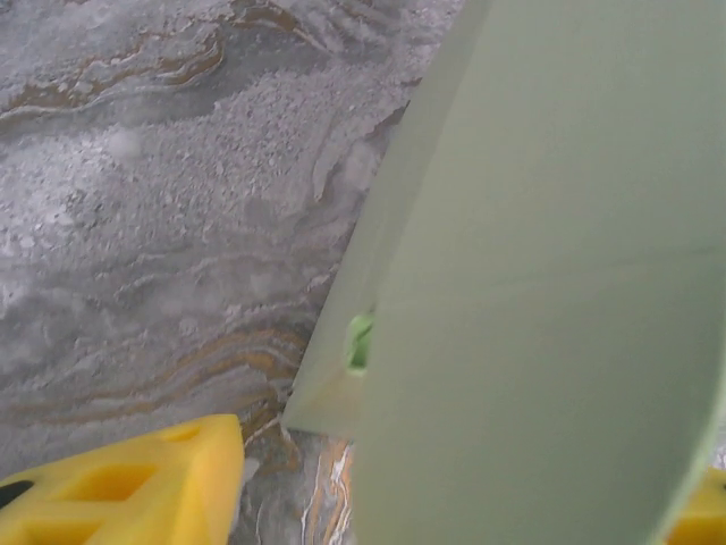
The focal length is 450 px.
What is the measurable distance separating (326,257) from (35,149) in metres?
0.109

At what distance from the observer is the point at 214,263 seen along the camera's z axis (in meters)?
0.160

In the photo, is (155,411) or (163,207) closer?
(155,411)

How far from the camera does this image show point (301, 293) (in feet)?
0.544

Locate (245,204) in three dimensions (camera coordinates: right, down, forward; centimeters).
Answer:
(-4.7, -2.6, 17.1)

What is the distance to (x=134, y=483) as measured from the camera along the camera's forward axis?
0.236 feet

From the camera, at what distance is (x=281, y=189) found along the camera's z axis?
0.178 metres

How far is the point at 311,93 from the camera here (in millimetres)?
198

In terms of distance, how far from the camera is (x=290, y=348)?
0.518 ft

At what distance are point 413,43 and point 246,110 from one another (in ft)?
0.326

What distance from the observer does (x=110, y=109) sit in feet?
0.552

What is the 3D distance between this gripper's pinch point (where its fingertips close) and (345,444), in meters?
0.065

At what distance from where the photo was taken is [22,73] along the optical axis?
0.163 m

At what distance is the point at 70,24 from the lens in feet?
0.575

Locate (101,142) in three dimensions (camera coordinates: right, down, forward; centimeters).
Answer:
(-9.9, -4.8, 16.3)

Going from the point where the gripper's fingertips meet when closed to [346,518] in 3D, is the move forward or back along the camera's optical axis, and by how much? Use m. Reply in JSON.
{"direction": "forward", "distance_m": 0.052}

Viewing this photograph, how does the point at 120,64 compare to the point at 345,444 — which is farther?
the point at 120,64

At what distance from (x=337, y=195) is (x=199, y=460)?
12.9cm

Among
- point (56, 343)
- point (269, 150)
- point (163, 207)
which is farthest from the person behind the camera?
point (269, 150)

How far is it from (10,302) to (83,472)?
10.0 centimetres

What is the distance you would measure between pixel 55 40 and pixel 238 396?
15.5cm

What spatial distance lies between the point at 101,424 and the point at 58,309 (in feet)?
0.129

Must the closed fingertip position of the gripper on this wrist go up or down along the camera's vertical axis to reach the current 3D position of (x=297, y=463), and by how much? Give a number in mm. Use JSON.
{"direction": "down", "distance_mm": 28}

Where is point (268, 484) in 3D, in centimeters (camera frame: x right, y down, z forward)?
(-3.2, 6.7, 14.1)

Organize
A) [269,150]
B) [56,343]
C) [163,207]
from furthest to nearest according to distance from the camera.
[269,150] > [163,207] > [56,343]

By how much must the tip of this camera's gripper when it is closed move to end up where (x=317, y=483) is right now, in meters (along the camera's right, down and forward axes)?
(-0.018, 0.034, 0.053)
